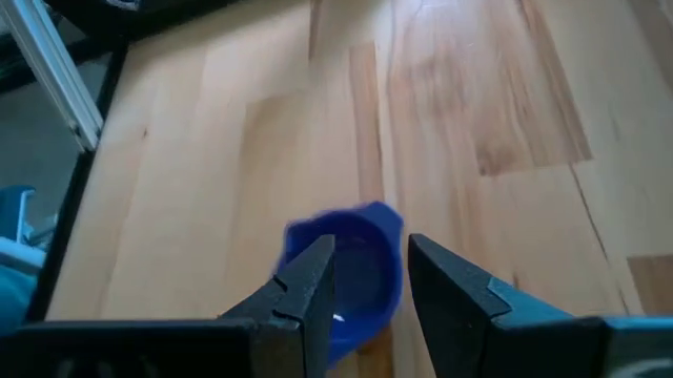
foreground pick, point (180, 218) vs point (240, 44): point (180, 218)
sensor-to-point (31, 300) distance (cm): 22.8
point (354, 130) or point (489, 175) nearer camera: point (489, 175)
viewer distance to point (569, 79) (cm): 15.4
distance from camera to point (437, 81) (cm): 17.9
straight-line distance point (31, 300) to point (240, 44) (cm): 22.9
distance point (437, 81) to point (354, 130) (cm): 5.1
